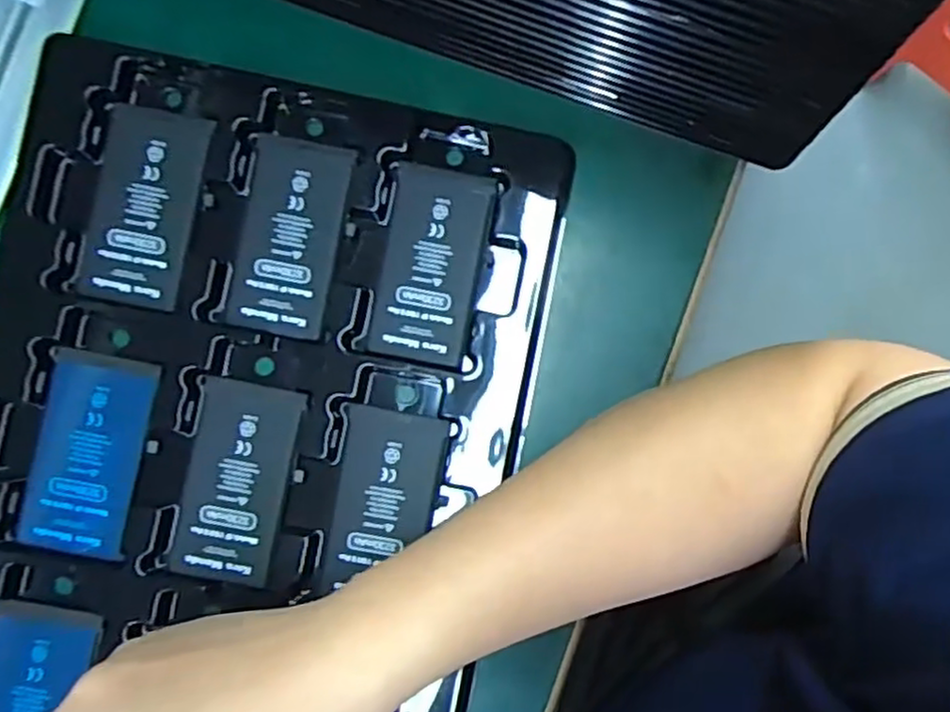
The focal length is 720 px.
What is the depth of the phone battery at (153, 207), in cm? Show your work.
Edges: (165, 111), (121, 303)
Physical span ≈ 8.5 cm
Span in pixels = √((165 - 121)² + (303 - 111)²) = 197 px
Distance from the camera = focal length · physical span / span in pixels = 720 · 8.5 / 197 = 31.1 cm
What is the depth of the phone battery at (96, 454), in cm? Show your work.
Edges: (106, 355), (62, 553)
Physical span ≈ 8.6 cm
Span in pixels = √((106 - 62)² + (553 - 355)²) = 203 px
Distance from the camera = focal length · physical span / span in pixels = 720 · 8.6 / 203 = 30.5 cm
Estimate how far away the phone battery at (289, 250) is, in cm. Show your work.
Edges: (308, 141), (269, 332)
Physical span ≈ 8.5 cm
Span in pixels = √((308 - 269)² + (332 - 141)²) = 195 px
Distance from the camera = focal length · physical span / span in pixels = 720 · 8.5 / 195 = 31.4 cm
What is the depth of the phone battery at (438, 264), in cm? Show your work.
Edges: (450, 170), (413, 361)
Physical span ≈ 8.6 cm
Span in pixels = √((450 - 413)² + (361 - 170)²) = 195 px
Distance from the camera = focal length · physical span / span in pixels = 720 · 8.6 / 195 = 31.8 cm
